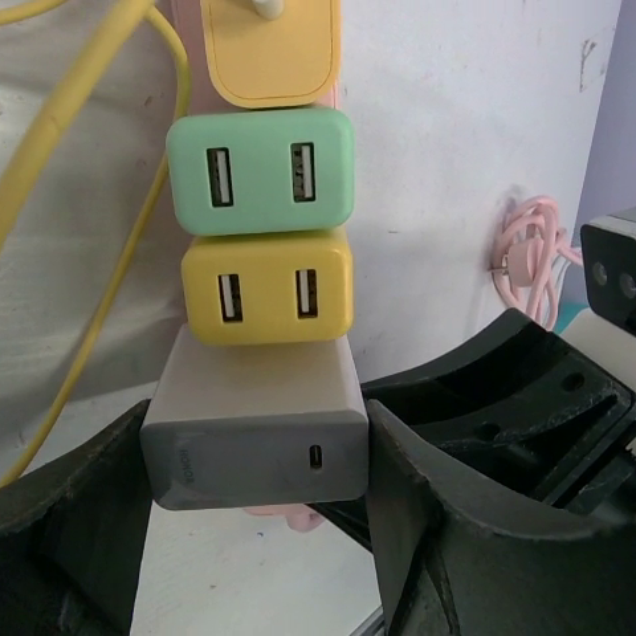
1. Determine the length of the yellow USB plug at x=266, y=289.
Options: 17 cm | 8 cm | 4 cm
4 cm
2. Estimate the real-world distance between the grey-white plug at x=256, y=424 and the yellow USB plug at x=266, y=289.
Options: 14 cm | 7 cm | 3 cm
3 cm
3. teleop here, will the yellow USB plug at x=266, y=289 fit between the pads at 1 cm open?
Options: No | Yes
No
